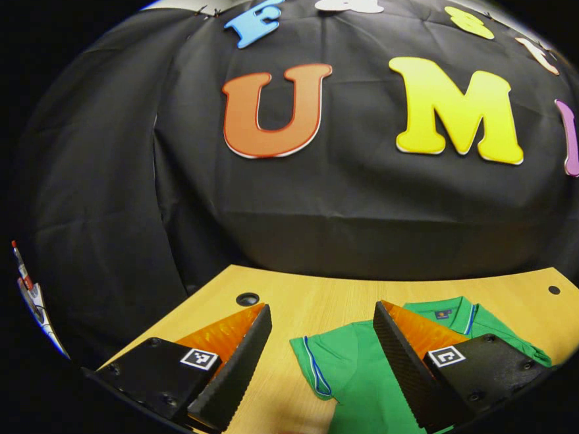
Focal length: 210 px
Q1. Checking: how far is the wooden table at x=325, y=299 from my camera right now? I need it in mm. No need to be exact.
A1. 399 millimeters

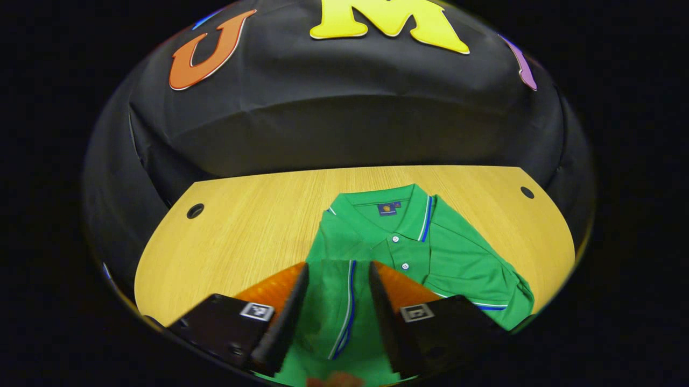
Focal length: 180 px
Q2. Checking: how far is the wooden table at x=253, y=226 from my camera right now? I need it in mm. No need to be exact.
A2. 246 millimeters

